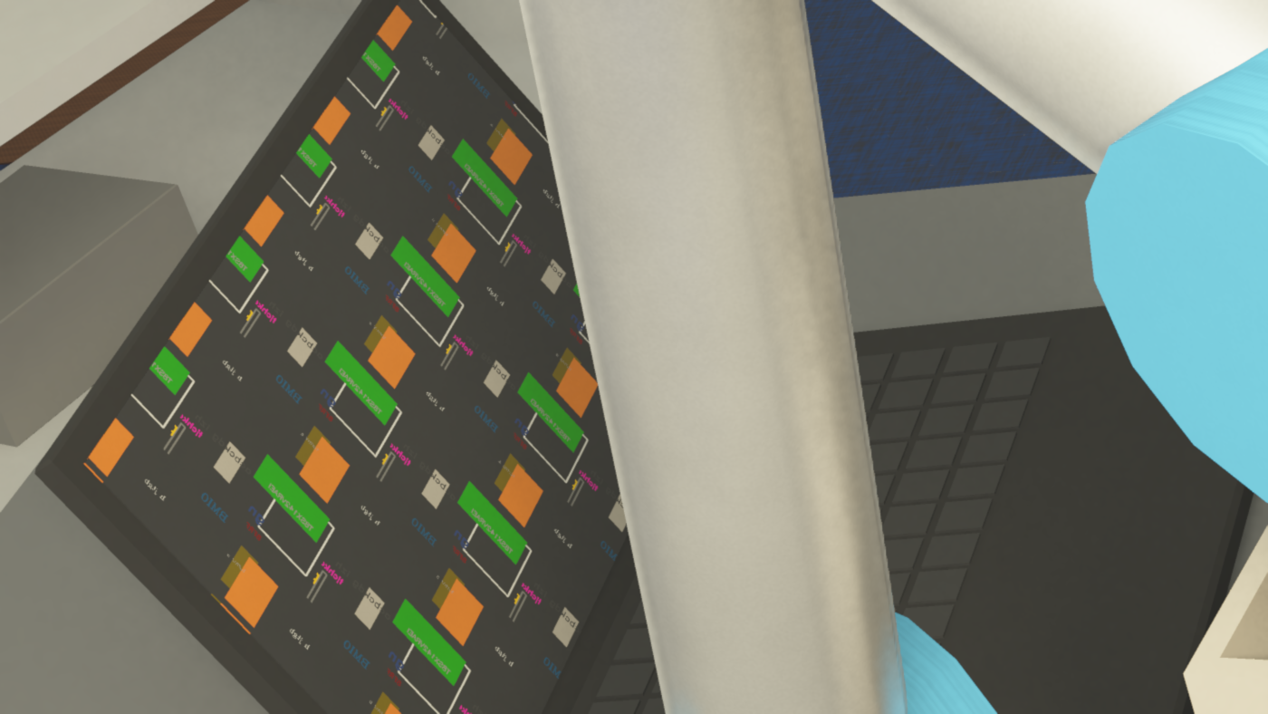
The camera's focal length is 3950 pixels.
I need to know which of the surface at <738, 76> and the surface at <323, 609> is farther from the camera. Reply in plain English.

For the surface at <738, 76> versus the surface at <323, 609>, the deeper object is the surface at <323, 609>.

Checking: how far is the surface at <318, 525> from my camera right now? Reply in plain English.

The surface at <318, 525> lies at roughly 1.190 m from the camera.

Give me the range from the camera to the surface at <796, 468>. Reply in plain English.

The depth at the surface at <796, 468> is 0.755 m.

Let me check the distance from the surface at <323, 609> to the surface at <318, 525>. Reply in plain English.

A string stretched from the surface at <323, 609> to the surface at <318, 525> would measure 0.029 m.

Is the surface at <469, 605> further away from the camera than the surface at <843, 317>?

yes

